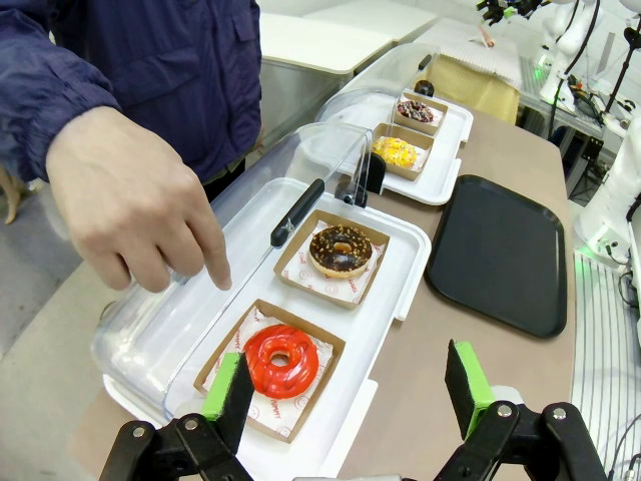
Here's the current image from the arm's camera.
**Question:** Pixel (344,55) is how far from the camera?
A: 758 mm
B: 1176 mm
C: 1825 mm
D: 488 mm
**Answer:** B: 1176 mm

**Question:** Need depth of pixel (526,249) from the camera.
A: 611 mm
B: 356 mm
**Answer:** A: 611 mm

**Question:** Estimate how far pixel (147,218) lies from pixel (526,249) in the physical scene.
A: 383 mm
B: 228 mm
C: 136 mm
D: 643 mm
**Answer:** D: 643 mm

